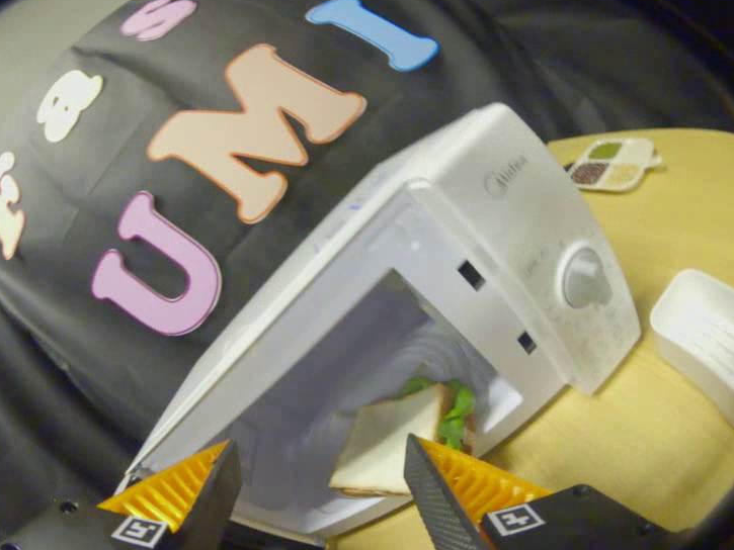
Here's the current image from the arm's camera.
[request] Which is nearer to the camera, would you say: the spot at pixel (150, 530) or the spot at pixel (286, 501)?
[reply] The spot at pixel (150, 530).
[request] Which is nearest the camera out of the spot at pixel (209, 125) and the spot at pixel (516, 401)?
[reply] The spot at pixel (516, 401).
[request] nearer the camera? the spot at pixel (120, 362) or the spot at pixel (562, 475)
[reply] The spot at pixel (562, 475).
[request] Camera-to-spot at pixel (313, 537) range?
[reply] ~263 millimetres.
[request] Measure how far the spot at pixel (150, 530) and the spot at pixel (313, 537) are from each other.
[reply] ~347 millimetres.
